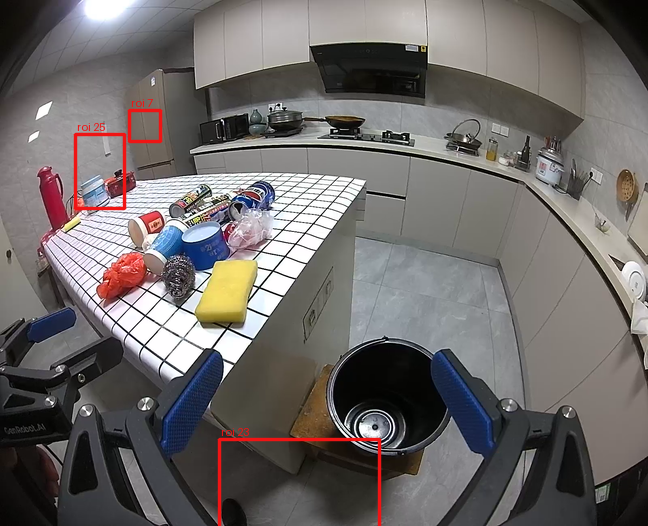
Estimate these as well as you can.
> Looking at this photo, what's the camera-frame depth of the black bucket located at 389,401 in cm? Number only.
59.8
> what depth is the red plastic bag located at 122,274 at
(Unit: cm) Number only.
30.6
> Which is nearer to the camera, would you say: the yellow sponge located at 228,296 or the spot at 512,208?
yellow sponge located at 228,296
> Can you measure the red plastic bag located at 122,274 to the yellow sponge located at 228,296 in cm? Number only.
21.6
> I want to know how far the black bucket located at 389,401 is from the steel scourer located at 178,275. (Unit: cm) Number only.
58.3
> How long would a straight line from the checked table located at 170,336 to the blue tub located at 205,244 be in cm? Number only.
15.2
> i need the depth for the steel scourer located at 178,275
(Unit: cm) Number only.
30.1
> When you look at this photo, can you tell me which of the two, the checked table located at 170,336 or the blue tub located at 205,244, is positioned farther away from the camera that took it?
blue tub
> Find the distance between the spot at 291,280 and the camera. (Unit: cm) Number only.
35.0
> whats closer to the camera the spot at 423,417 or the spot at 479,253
spot at 423,417
